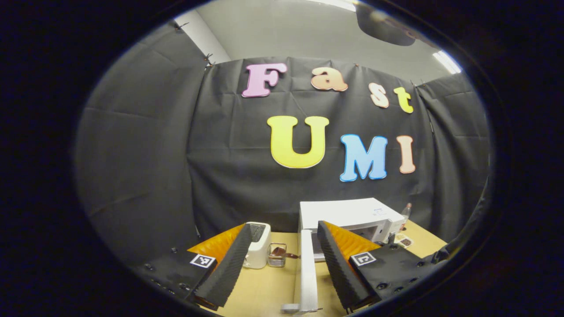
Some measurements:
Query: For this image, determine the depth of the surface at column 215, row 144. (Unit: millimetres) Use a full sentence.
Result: In camera coordinates, the surface at column 215, row 144 has a depth of 740 mm.
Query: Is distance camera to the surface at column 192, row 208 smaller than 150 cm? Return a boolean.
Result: true
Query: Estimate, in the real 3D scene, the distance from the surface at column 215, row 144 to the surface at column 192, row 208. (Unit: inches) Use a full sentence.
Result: The surface at column 192, row 208 lies at a distance from the surface at column 215, row 144 of about 18.3 in.
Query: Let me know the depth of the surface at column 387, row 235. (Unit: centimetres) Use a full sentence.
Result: The camera sees the surface at column 387, row 235 at a depth of 39.0 cm.
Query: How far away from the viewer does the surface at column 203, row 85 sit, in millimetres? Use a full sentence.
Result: In this image, the depth of the surface at column 203, row 85 is roughly 726 mm.
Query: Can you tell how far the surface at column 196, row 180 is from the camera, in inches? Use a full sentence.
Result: The camera sees the surface at column 196, row 180 at a depth of 28.4 in.
